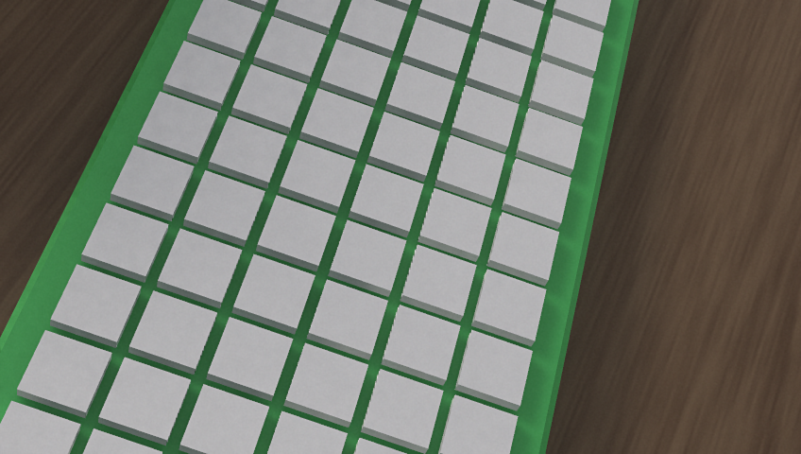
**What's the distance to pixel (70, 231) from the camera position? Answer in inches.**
13.1 inches

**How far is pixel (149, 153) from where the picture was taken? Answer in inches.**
13.7 inches

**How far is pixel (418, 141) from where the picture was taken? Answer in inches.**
14.6 inches

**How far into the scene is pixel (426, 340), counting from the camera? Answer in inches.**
13.3 inches

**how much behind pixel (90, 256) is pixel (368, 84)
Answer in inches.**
1.9 inches

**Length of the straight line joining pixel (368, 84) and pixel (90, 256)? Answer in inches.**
3.7 inches

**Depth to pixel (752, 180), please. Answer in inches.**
16.3 inches

